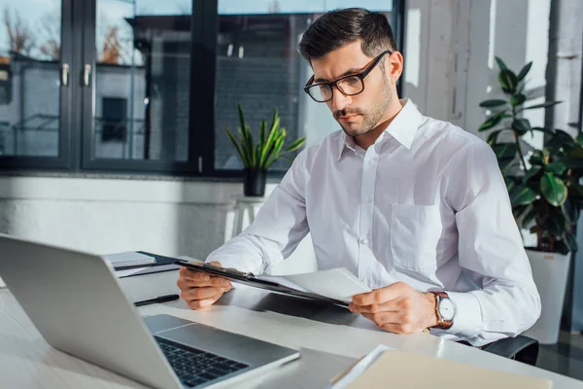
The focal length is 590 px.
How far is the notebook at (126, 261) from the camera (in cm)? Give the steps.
Edge pixels: (109, 263), (154, 257)
Real size ≈ 12.5 cm
Apparent size = sqrt((154 - 109)^2 + (263 - 257)^2) = 45 px
Depth = focal length * real size / apparent size = 590 * 12.5 / 45 = 163.9 cm
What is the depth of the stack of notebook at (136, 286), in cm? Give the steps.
Edge pixels: (106, 259), (181, 259)
Real size ≈ 19.4 cm
Apparent size = 181 - 106 = 75 px
Depth = focal length * real size / apparent size = 590 * 19.4 / 75 = 152.6 cm
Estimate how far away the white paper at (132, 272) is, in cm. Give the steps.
Edge pixels: (114, 273), (147, 268)
Real size ≈ 8.4 cm
Apparent size = sqrt((147 - 114)^2 + (273 - 268)^2) = 33 px
Depth = focal length * real size / apparent size = 590 * 8.4 / 33 = 150.2 cm
